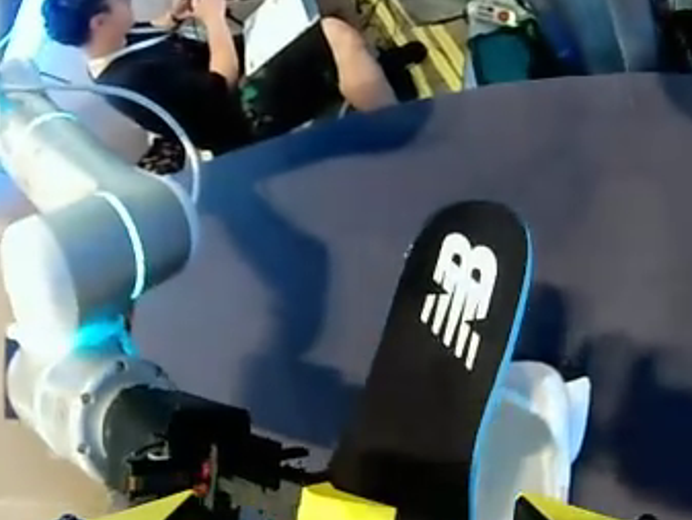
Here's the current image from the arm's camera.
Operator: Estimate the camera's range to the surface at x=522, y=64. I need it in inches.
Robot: About 36.9 inches.
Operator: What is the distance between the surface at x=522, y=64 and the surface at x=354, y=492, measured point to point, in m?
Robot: approx 1.060 metres
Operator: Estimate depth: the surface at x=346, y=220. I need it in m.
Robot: Its depth is about 0.546 metres.
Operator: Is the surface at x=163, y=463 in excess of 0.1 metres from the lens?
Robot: Yes.
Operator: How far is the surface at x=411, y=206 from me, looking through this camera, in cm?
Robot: 48.7 centimetres from the camera.
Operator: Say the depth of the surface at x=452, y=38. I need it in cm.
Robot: I'd estimate 150.5 centimetres.
